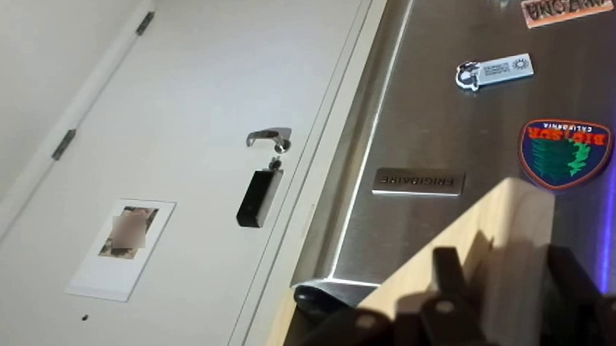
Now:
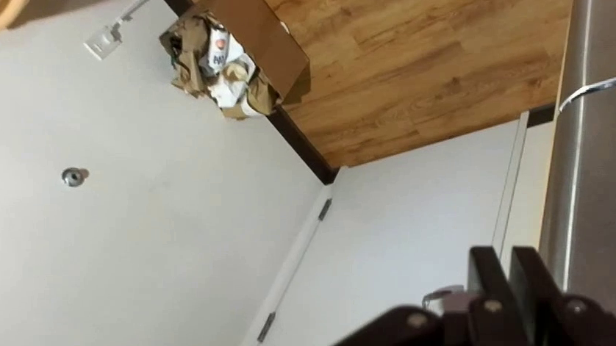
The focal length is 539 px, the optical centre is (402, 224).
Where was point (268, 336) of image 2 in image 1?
[66, 153]
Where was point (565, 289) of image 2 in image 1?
[377, 112]
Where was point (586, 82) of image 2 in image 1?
out of view
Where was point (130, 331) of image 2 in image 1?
out of view
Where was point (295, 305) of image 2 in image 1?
[102, 126]
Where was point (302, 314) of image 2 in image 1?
[110, 136]
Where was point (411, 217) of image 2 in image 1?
[246, 51]
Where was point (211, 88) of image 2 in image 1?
out of view
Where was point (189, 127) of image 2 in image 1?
out of view
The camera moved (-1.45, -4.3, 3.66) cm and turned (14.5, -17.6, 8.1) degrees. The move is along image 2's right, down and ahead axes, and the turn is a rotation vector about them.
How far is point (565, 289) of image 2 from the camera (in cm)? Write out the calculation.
In image 1: (377, 112)
Lens distortion: small
With the camera's turn undone = (377, 112) rotated by (-14.5, 17.6, -8.1) degrees = (539, 242)
Parallax in y = 242 - 289 = -47 px
Pixels from centre = 242 - 224 = 18 px
Depth = (focal length * move down - pixels from centre * move ahead) / parallax = (539 * (-4.3) - 18 * 3.66) / (-47) = (-2317.7 - 65.88) / (-47) = -2383.58 / (-47) = 50.7 cm
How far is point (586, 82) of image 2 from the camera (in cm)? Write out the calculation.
In image 1: out of view, so can't triangulate
Estimated depth ≈ 69.0 cm
